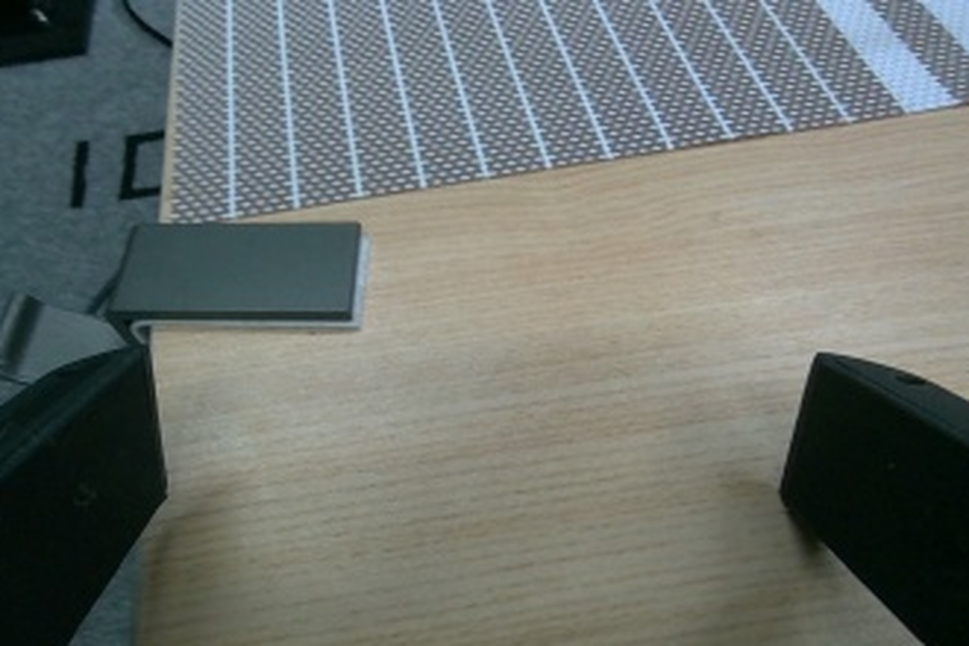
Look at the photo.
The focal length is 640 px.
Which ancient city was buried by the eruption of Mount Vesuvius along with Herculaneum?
Pompeii
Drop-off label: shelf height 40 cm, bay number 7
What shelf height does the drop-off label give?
40 cm
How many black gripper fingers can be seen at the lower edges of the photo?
Two
Let me know the length of the grey clamp plate at (239,271). In m, please. No need to be exact. Answer in a sentence.
The true length of the grey clamp plate at (239,271), not its pixel size, is 0.05 m.
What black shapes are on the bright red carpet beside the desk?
The carpet is grey, not red.
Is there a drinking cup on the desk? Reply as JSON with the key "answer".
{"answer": "no"}
